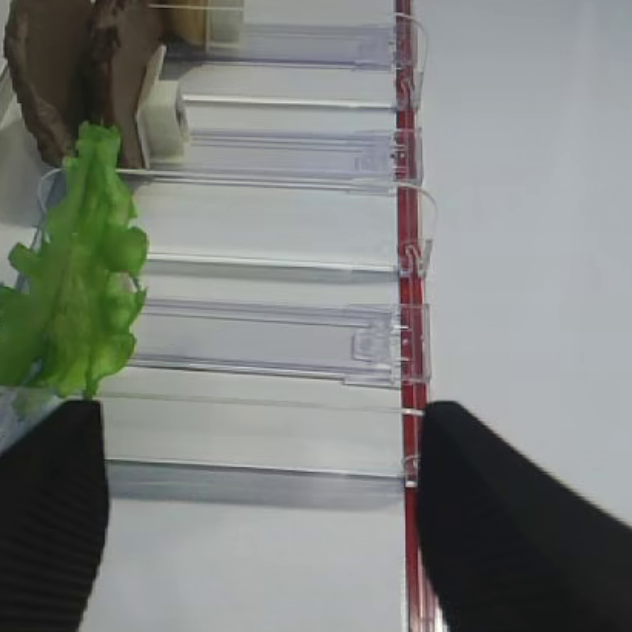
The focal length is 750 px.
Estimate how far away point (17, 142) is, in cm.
41.6
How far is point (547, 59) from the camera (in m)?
0.448
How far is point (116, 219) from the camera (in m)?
0.247
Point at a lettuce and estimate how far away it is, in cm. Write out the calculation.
Pixel: (63, 299)
Edges: (11, 250), (137, 318)
Span in pixels = √((137 − 11)² + (318 − 250)²) = 143 px
True span ≈ 5.0 cm
Distance = focal length × true span / span in pixels = 750 × 5.0 / 143 = 26.2 cm
